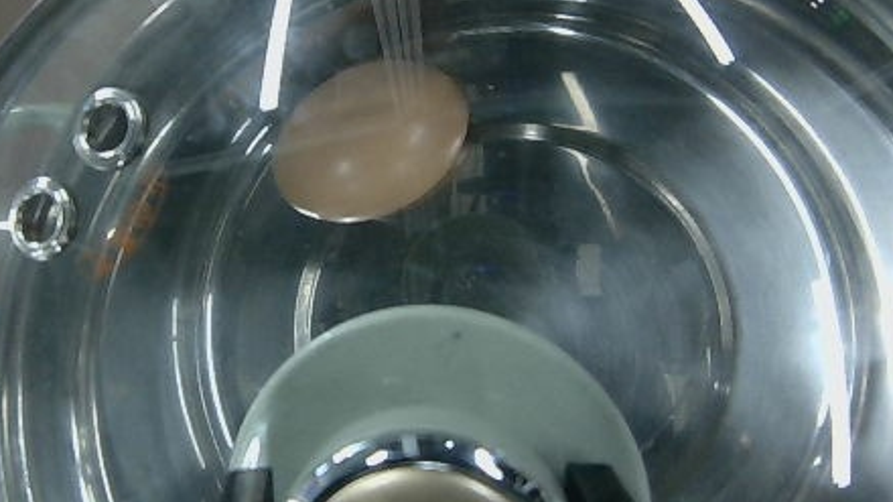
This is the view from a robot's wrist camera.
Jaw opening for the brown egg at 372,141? 6.1 cm
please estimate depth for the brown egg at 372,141 27.2 cm
